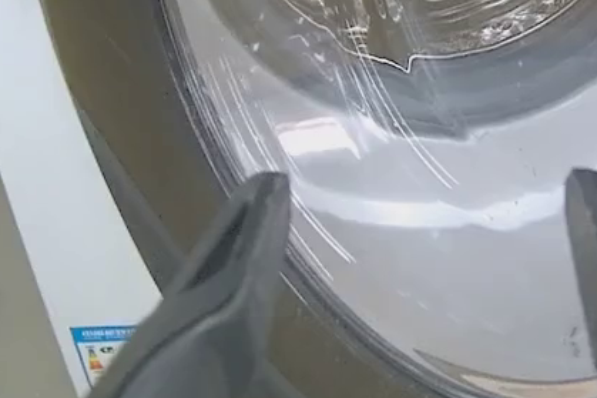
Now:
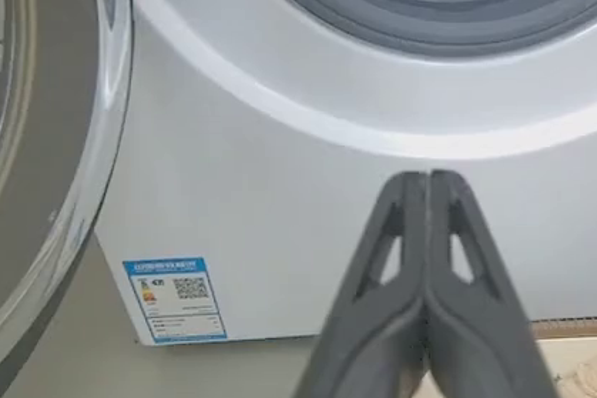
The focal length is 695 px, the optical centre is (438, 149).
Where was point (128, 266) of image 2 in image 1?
[76, 332]
